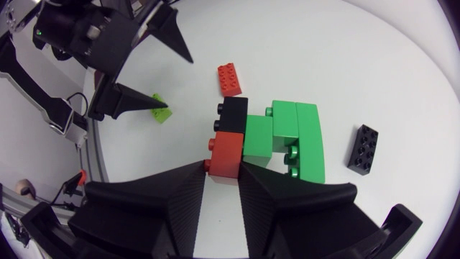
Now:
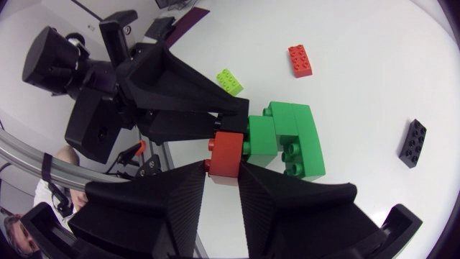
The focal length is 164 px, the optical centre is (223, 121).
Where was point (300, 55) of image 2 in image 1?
[229, 74]
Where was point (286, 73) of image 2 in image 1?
[214, 93]
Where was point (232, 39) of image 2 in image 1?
[166, 62]
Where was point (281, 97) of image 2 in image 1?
[208, 120]
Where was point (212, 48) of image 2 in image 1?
[147, 71]
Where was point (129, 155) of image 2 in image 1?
[72, 184]
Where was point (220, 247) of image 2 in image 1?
out of view
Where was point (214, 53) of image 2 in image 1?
[148, 77]
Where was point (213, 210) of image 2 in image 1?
hidden
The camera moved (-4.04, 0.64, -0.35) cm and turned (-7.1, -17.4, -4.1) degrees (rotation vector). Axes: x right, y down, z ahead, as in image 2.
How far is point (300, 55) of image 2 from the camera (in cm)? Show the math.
Match in image 1: (229, 74)
Lens distortion: too large to triangulate
Estimated depth ≈ 25.3 cm
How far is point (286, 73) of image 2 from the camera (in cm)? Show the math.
Match in image 1: (214, 93)
Lens distortion: too large to triangulate
Estimated depth ≈ 28.0 cm
